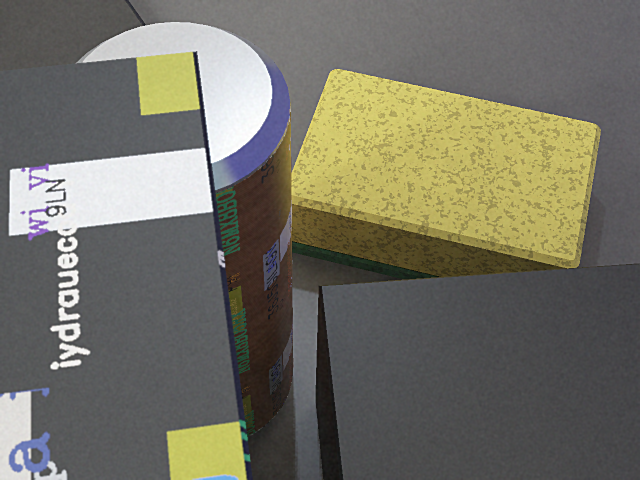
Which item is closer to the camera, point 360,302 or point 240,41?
point 240,41

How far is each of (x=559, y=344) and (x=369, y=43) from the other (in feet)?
0.651

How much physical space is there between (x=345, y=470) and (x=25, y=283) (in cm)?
12.1

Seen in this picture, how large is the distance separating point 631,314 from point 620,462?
4.3 cm

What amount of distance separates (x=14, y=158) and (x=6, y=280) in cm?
2.2

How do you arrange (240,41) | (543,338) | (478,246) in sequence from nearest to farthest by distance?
(240,41), (543,338), (478,246)

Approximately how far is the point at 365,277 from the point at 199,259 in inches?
8.49

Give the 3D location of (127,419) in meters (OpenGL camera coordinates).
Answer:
(-0.025, -0.023, -0.132)

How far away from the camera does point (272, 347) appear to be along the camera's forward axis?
287mm

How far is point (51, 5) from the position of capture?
424mm

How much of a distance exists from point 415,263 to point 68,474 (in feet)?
0.756

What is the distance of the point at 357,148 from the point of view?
35.2 centimetres

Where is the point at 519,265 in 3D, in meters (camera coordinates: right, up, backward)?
(0.065, -0.008, -0.333)

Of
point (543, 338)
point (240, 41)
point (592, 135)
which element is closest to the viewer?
point (240, 41)

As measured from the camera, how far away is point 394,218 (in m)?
0.335

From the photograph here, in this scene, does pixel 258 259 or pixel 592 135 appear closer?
pixel 258 259

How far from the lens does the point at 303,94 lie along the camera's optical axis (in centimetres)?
40.9

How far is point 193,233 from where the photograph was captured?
0.489ft

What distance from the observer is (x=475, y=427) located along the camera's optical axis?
0.251 m

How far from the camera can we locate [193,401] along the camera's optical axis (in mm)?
134

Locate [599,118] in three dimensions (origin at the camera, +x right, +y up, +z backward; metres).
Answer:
(0.110, 0.048, -0.404)

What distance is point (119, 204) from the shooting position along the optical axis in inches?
5.98

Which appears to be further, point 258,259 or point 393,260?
point 393,260
